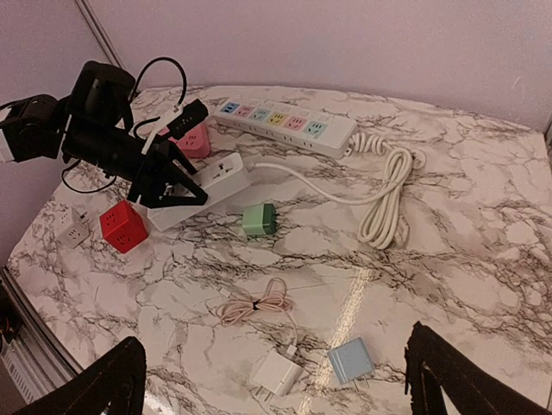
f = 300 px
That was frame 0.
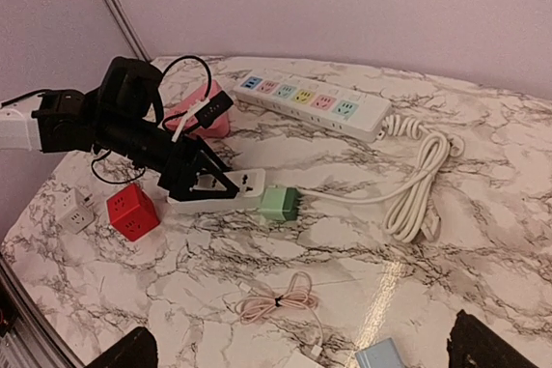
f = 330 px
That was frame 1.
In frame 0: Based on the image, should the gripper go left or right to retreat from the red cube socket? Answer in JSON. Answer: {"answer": "right"}
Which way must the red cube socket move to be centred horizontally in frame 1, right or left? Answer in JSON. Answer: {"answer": "right"}
